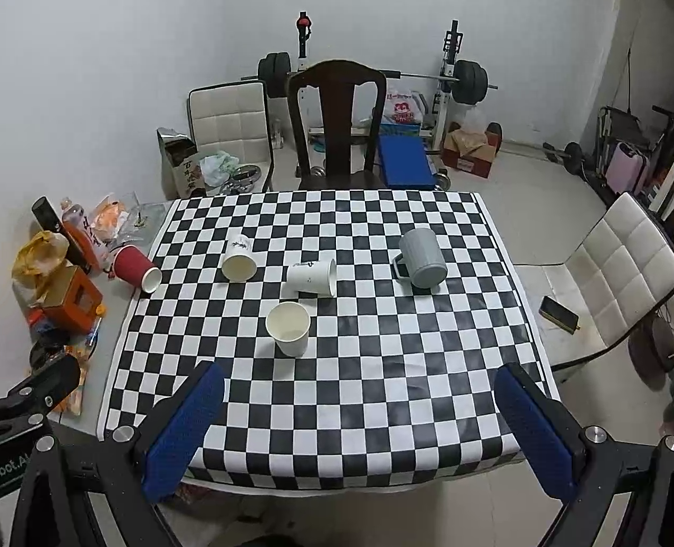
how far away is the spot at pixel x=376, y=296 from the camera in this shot approx. 25 inches
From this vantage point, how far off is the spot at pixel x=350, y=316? approx. 24 inches
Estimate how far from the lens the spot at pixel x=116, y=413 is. approx. 19 inches
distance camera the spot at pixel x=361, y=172 approx. 59 inches
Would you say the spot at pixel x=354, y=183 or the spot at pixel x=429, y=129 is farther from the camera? the spot at pixel x=429, y=129
